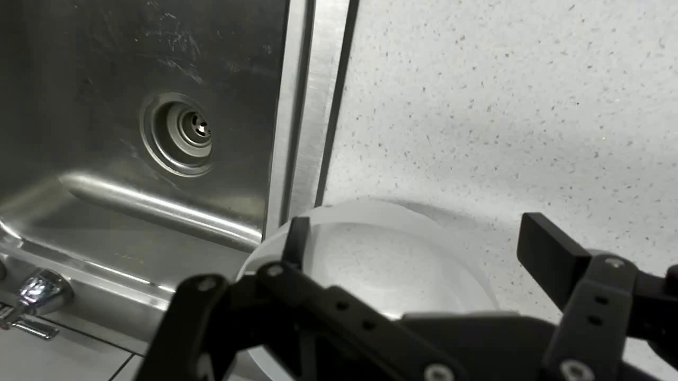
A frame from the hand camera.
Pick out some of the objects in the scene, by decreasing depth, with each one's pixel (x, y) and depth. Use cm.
stainless steel sink: [146, 147]; 52.8 cm
chrome faucet: [45, 291]; 47.1 cm

